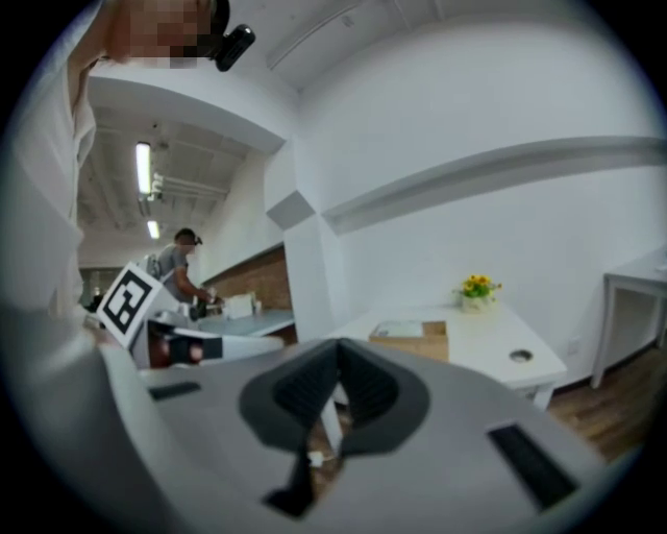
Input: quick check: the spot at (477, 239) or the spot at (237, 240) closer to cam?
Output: The spot at (477, 239)
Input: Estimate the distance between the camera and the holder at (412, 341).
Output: 0.375 meters
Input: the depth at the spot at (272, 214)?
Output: 1.136 meters
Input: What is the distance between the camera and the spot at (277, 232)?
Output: 1.417 meters
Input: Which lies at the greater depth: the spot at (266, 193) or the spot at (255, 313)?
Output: The spot at (255, 313)
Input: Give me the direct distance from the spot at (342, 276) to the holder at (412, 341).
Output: 0.756 meters
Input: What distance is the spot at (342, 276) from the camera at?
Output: 1.106 meters
